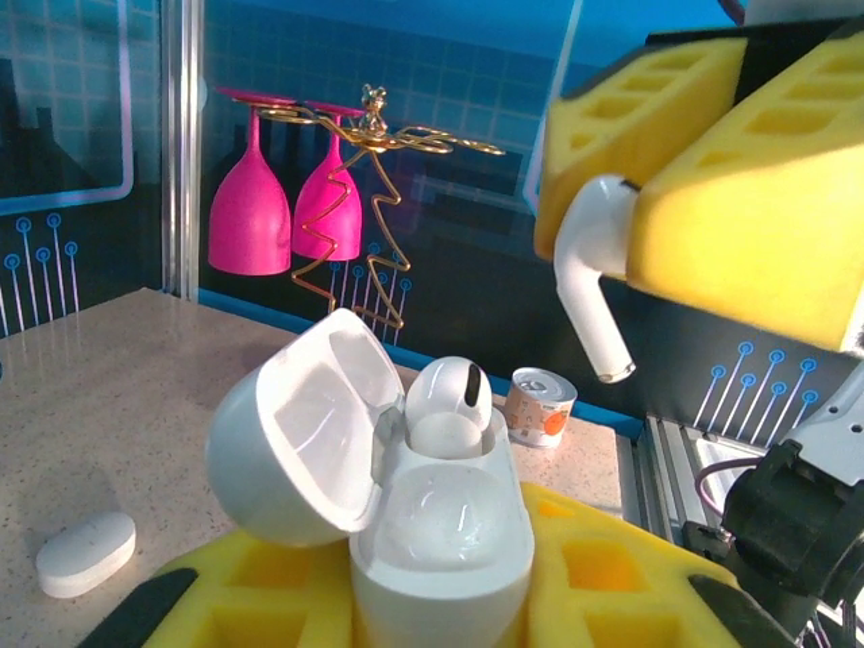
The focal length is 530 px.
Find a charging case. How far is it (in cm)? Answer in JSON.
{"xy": [313, 466], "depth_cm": 5.5}
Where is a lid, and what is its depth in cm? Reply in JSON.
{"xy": [326, 390], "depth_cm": 6.8}
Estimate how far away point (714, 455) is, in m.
0.651
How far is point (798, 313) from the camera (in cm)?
7.8
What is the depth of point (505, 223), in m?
0.681
